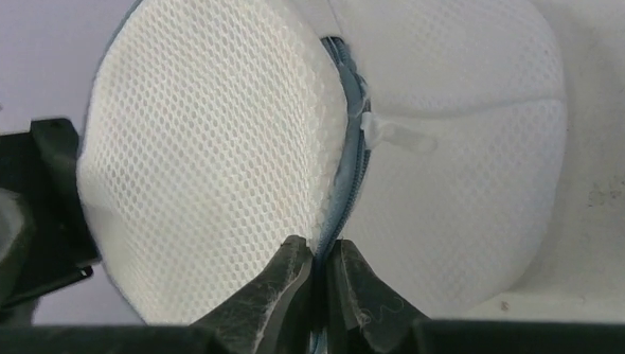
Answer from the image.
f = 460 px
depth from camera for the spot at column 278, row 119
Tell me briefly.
The camera sees the spot at column 278, row 119 at a depth of 6 in.
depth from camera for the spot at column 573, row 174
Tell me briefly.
The camera sees the spot at column 573, row 174 at a depth of 8 in.
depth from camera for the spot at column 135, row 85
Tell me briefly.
The camera sees the spot at column 135, row 85 at a depth of 7 in.
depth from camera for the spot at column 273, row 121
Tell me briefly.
The camera sees the spot at column 273, row 121 at a depth of 6 in.
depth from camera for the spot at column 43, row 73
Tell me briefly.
The camera sees the spot at column 43, row 73 at a depth of 28 in.
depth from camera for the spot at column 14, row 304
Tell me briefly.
The camera sees the spot at column 14, row 304 at a depth of 9 in.
